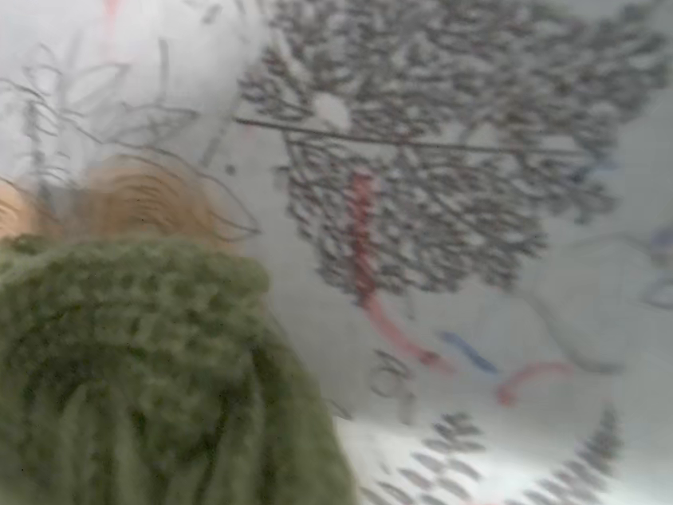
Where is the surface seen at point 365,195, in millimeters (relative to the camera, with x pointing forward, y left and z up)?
(103, -4, 10)

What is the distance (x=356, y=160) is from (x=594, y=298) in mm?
42

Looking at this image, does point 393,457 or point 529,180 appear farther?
point 393,457

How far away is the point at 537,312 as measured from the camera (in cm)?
10.5

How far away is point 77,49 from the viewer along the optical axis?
0.335 ft

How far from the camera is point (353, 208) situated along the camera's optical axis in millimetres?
104

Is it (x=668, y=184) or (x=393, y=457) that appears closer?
(x=668, y=184)

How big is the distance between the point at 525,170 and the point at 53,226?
3.81 inches

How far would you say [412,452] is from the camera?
0.391 ft

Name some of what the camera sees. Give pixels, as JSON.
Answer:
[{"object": "scarf", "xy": [129, 447]}]

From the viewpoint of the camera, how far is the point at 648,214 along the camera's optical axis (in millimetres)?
97

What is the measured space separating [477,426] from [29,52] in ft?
0.38

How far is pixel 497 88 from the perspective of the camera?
0.09 meters

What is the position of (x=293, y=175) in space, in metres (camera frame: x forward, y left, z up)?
(0.104, 0.009, 0.013)

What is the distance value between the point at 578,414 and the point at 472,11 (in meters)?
0.07

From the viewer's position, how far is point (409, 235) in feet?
0.34

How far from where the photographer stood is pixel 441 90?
9.6 cm
